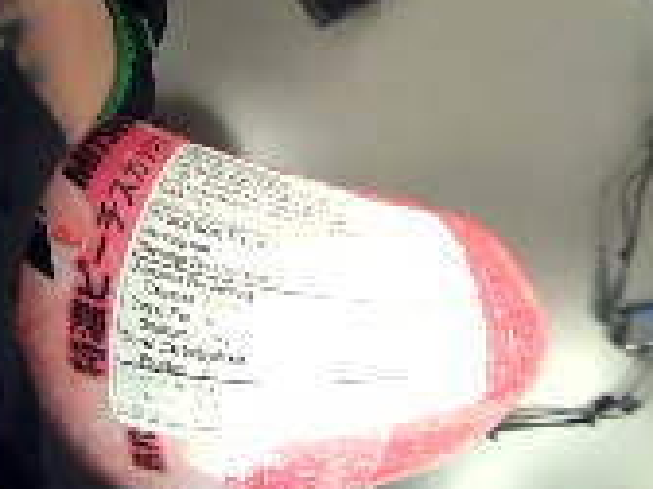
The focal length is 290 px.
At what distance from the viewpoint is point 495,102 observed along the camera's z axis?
188mm

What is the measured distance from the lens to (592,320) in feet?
0.63

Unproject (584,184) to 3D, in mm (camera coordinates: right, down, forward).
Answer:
(216, -40, 181)

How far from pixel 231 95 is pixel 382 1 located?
15.6 cm

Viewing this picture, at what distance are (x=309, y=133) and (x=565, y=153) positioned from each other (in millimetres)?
218

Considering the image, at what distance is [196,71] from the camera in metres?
0.24

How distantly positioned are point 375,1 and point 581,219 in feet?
0.89

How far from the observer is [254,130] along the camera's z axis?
9.19 inches

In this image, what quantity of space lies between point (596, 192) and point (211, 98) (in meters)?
0.35

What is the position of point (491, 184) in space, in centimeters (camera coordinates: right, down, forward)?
(12.5, -4.3, 19.8)

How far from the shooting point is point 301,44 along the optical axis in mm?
221

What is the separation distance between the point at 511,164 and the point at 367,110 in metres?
0.12

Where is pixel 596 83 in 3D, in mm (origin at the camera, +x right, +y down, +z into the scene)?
(244, -142, 163)

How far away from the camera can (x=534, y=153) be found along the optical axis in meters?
0.19

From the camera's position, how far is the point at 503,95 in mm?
185

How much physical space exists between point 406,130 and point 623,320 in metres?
0.27

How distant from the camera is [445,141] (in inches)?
7.95

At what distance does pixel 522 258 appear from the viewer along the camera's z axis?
0.20 metres
